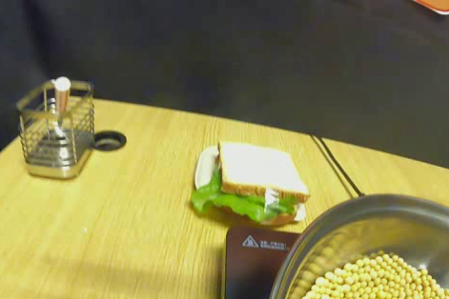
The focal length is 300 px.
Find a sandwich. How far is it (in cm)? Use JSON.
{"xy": [249, 181], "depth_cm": 36.0}
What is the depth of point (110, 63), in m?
0.55
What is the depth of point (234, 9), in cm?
47.0
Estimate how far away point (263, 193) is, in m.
0.35
